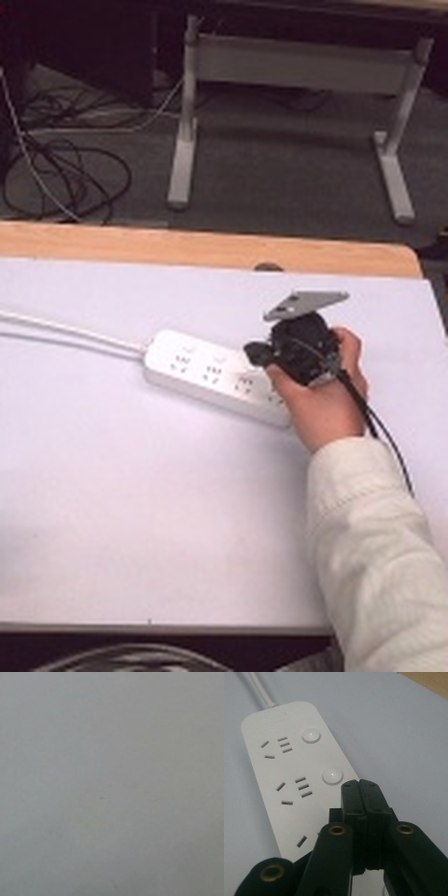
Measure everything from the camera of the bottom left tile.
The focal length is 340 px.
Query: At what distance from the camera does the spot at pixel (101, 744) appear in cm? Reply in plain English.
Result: The camera sees the spot at pixel (101, 744) at a depth of 21.8cm.
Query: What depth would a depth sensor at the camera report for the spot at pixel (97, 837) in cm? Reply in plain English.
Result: From the viewpoint of this photo, the spot at pixel (97, 837) is 17.2cm away.
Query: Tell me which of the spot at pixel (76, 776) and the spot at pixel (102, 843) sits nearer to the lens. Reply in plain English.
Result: Comparing how far the spot at pixel (76, 776) and the spot at pixel (102, 843) are from the camera, the nearer is the spot at pixel (102, 843).
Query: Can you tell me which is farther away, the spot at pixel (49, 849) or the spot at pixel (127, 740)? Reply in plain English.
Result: Of the spot at pixel (49, 849) and the spot at pixel (127, 740), the more remote from the camera is the spot at pixel (127, 740).
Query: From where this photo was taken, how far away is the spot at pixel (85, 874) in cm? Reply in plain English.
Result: From where the picture was taken, the spot at pixel (85, 874) is about 15.9cm away.
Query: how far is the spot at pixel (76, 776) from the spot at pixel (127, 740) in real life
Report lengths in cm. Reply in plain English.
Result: The distance from the spot at pixel (127, 740) to the spot at pixel (76, 776) is 4.5cm.
